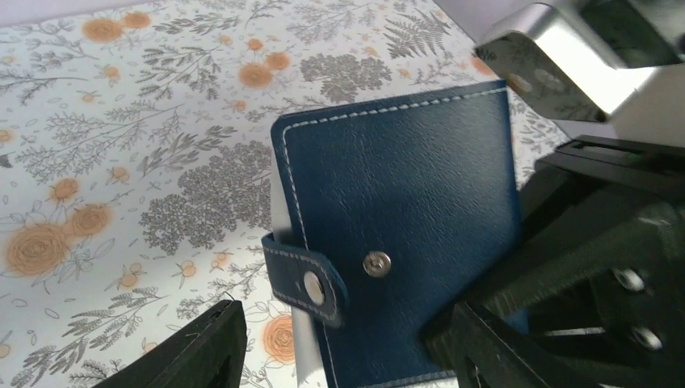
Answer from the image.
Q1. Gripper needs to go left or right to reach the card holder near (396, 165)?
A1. My answer: right.

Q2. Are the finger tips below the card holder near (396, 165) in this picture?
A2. Yes.

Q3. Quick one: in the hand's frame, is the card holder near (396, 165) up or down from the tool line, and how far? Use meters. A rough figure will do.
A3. Go 0.03 m up.

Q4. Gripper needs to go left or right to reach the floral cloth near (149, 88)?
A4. My answer: left.

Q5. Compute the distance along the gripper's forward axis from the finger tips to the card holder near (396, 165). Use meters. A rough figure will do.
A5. The card holder near (396, 165) is 0.03 m ahead.

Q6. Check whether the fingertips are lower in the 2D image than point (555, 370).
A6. No.

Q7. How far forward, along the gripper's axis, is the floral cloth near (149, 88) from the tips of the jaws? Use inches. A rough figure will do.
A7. Roughly 13 in ahead of the tips.

